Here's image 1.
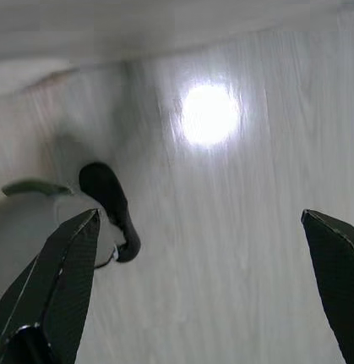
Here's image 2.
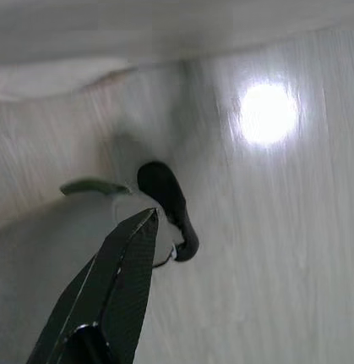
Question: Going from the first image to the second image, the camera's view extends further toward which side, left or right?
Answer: Left.

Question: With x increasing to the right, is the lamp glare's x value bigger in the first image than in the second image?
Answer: No.

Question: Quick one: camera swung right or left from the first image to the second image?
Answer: Left.

